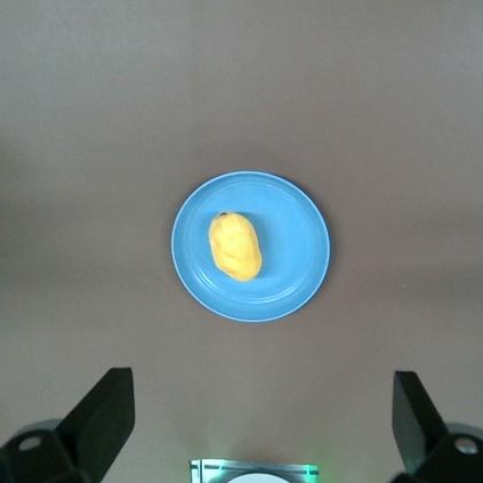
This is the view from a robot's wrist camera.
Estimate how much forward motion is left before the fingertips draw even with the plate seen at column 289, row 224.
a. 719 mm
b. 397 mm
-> b.
